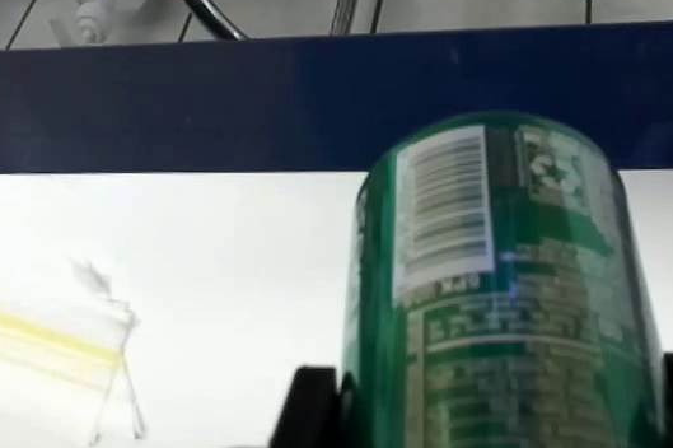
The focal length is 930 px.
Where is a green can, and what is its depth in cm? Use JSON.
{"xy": [504, 421], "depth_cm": 12.8}
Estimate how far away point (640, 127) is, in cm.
28.8
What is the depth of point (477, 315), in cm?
14.1
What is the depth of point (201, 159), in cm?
31.8
